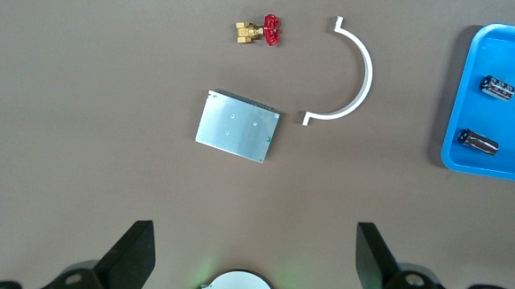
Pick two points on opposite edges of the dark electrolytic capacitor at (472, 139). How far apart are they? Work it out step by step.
Actual span: about 7.0 cm
Endpoints: (460, 133), (496, 151)
Span in pixels = sqrt((496 - 460)^2 + (151 - 133)^2) = 40 px
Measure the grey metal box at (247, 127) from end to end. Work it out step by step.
Actual span: about 12.8 cm
Endpoints: (203, 113), (272, 136)
Span in pixels = sqrt((272 - 203)^2 + (136 - 113)^2) = 73 px
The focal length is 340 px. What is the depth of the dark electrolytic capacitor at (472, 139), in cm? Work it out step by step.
Depth = focal length * actual span / span in pixels = 340 * 7.0 / 40 = 59.5 cm
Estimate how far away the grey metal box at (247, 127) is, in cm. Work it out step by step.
Depth = focal length * actual span / span in pixels = 340 * 12.8 / 73 = 59.6 cm
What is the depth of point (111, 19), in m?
0.614
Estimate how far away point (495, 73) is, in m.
0.603
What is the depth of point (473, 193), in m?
0.659
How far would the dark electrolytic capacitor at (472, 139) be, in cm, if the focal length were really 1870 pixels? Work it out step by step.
Depth = focal length * actual span / span in pixels = 1870 * 7.0 / 40 = 327.2 cm
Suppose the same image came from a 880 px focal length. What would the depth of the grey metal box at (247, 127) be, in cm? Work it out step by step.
Depth = focal length * actual span / span in pixels = 880 * 12.8 / 73 = 154.3 cm
